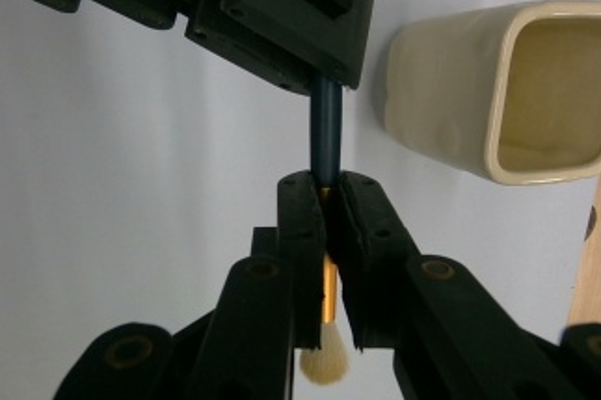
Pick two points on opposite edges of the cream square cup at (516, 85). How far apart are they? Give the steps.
Real size ≈ 7.9 cm
Opposite edges: (516, 4), (516, 183)
Apparent size = 183 - 4 = 179 px
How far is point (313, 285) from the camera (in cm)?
7.3
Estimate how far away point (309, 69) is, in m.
0.09
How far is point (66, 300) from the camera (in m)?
0.26
